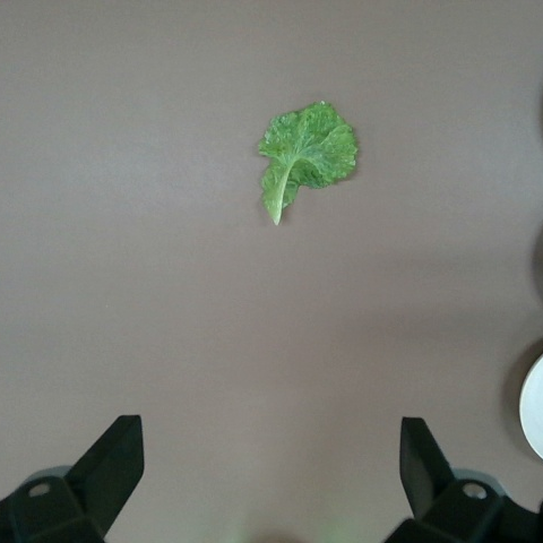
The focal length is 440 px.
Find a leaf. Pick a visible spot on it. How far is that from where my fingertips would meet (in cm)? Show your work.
Where the fingertips would meet: pixel (271, 442), depth ≈ 16.4 cm
Leaf: pixel (309, 144), depth ≈ 58.8 cm
Ahead = object depth - fingertip depth = 58.8 - 16.4 = 42.4 cm
Right of the fingertips ≈ 2.5 cm
Down from the fingertips ≈ -24.0 cm
Distance = √(ahead² + right² + down²) = √(42.4² + 2.5² + (-24.0)²) = 48.8 cm
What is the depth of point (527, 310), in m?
0.634
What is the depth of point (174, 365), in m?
0.657
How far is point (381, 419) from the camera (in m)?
0.664
